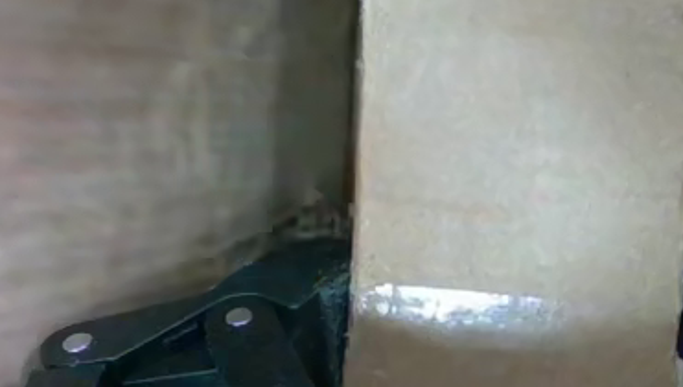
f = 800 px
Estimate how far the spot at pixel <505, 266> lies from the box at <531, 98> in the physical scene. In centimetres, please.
I'd say 2.8 centimetres.
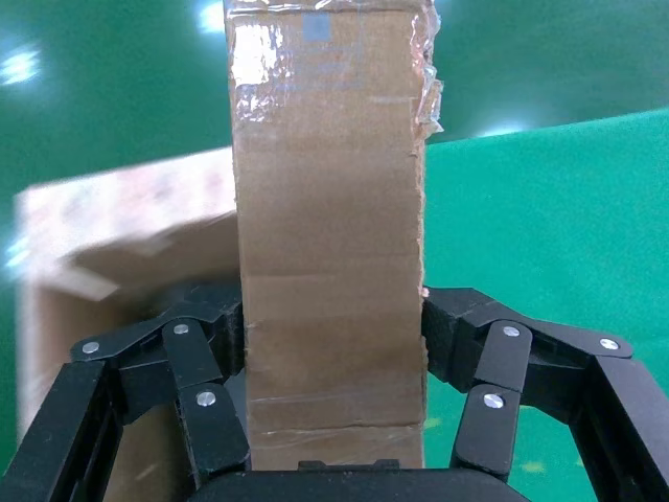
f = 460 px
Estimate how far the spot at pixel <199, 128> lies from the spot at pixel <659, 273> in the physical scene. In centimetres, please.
I'd say 65.5 centimetres.
